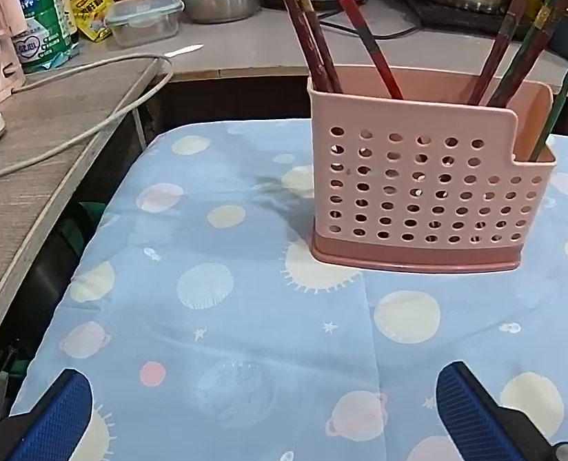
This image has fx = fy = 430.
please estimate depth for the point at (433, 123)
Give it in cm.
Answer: 25.0 cm
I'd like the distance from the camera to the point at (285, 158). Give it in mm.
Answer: 462 mm
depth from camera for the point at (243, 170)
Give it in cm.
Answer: 44.8 cm
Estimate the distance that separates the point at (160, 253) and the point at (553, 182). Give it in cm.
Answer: 43.0 cm
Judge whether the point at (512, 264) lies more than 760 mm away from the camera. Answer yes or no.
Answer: no
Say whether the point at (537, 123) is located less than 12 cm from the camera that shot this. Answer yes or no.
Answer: no
